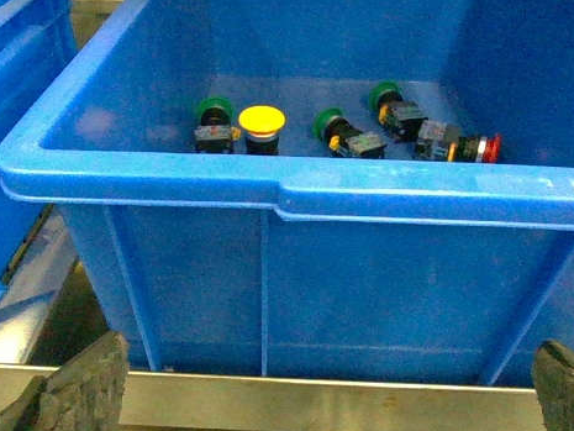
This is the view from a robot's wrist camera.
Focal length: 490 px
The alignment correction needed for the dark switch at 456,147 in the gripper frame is 16.2 cm right and 8.9 cm down.
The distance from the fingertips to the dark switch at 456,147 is 41.8 cm.
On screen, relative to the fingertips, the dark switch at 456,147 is higher.
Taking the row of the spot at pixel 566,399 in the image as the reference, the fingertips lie above it.
